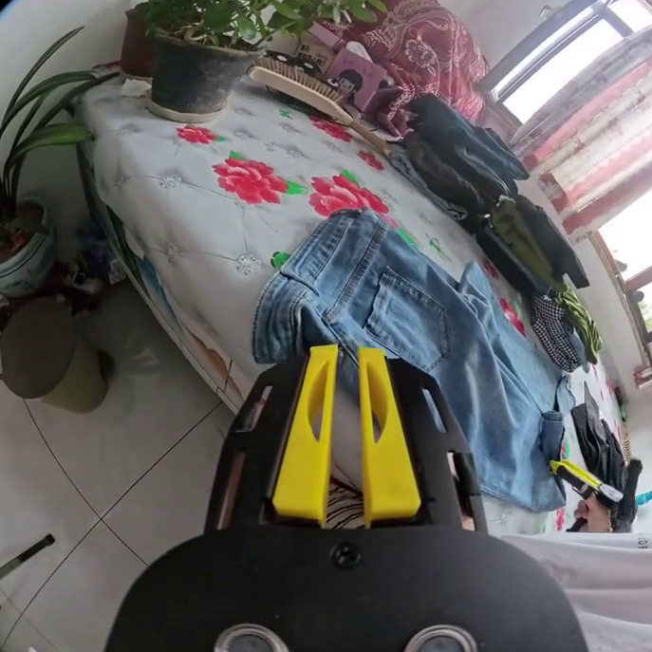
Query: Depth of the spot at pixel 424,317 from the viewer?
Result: About 405 millimeters.
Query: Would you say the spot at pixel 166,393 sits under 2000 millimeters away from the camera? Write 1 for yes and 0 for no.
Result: 1
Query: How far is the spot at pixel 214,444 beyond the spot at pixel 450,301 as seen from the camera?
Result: Something like 515 millimeters.
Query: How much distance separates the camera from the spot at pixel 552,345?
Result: 723 millimeters, roughly.
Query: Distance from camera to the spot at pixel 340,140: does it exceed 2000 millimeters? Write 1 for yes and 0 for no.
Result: 0
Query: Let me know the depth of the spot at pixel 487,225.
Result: The depth is 756 millimeters.
